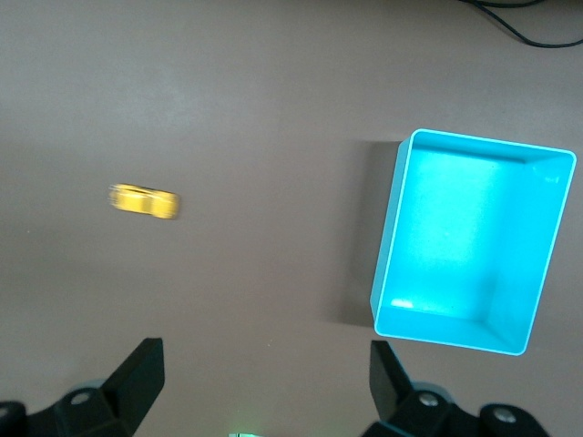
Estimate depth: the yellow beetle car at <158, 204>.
63.4 centimetres
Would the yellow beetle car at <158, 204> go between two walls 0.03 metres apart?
no
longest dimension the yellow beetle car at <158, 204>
12.9 centimetres
